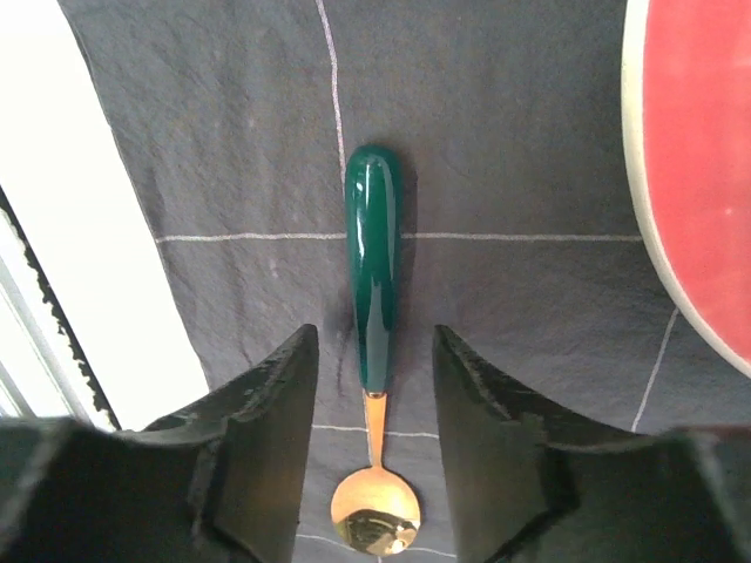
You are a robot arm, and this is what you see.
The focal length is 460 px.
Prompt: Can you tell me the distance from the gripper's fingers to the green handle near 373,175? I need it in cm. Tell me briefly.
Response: Straight-line range from the fingertips to the green handle near 373,175: 5.4 cm.

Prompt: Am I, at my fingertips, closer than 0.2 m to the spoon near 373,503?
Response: Yes

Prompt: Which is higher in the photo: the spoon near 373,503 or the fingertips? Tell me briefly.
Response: In the photo, the fingertips appear higher than the spoon near 373,503.

